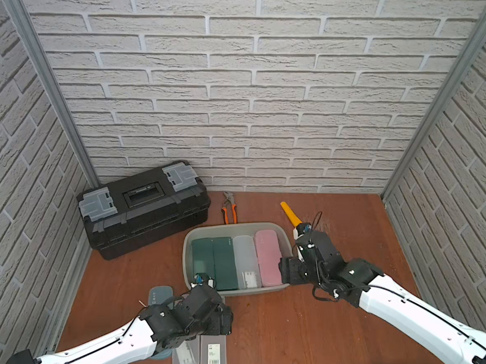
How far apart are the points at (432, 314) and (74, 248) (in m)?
1.083
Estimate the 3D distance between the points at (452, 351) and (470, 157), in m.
0.647
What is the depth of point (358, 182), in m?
1.232
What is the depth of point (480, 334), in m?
0.441
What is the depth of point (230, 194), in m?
1.228
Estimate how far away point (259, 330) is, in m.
0.884
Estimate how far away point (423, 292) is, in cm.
101.9
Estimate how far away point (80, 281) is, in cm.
98.6
